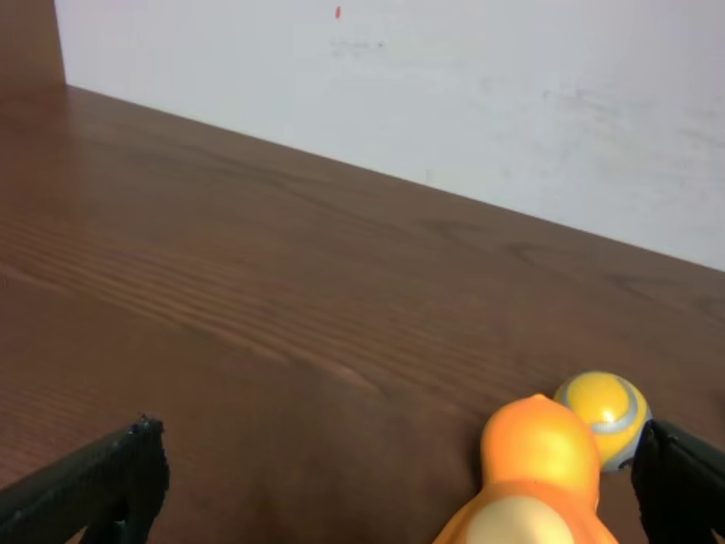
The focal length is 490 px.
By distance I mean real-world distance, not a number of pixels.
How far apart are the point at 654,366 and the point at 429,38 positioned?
15.59 inches

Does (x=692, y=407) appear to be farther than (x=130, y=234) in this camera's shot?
No

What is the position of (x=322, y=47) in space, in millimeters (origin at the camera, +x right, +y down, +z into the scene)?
(-45, -256, 562)

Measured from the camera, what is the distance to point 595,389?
27.8cm

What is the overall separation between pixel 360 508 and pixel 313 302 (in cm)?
17.1

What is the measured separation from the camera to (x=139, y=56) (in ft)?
2.068

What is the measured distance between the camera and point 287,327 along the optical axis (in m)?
0.361

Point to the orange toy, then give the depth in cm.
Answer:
[533,476], 22.9 cm

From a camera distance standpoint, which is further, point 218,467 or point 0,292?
point 0,292

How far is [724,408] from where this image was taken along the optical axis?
365mm

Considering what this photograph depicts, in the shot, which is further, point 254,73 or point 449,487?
point 254,73

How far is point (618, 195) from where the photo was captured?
0.555 metres

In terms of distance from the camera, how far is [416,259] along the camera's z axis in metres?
0.470

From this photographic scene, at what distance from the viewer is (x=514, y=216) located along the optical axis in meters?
0.589

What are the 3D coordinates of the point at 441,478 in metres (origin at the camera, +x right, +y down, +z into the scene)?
(0.046, 0.118, 0.277)

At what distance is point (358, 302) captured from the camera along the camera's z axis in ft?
1.309

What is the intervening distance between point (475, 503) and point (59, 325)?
0.278 metres

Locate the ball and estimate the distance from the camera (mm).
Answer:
(609,408), 269 mm

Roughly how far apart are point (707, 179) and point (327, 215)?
0.423 m
